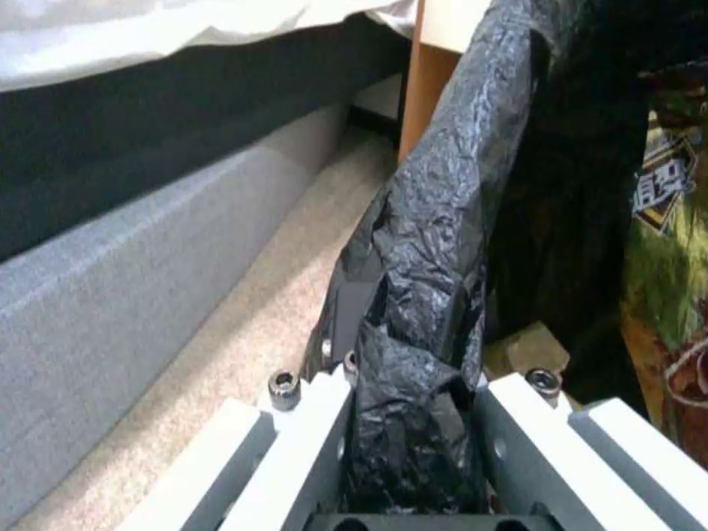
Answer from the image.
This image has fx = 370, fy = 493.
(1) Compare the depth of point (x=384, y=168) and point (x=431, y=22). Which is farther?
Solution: point (x=384, y=168)
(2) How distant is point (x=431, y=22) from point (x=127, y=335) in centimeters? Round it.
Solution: 61 centimetres
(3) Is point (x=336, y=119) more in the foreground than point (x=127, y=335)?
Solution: no
